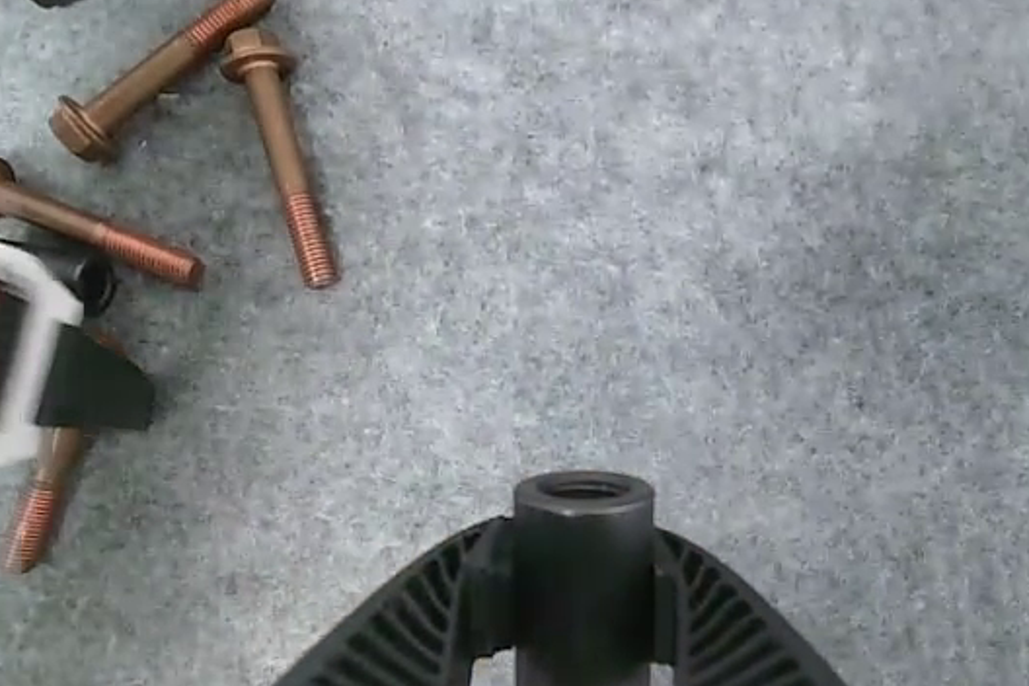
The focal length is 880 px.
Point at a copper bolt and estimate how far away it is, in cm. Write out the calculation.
Pixel: (256, 63)
Endpoints: (245, 30), (336, 266)
Span in the image = √((336 - 245)² + (266 - 30)²) = 253 px
True span ≈ 7.0 cm
Distance = focal length · true span / span in the image = 880 · 7.0 / 253 = 24.3 cm
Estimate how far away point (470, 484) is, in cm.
25.9
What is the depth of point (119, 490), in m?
0.264
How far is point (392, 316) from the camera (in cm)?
26.2
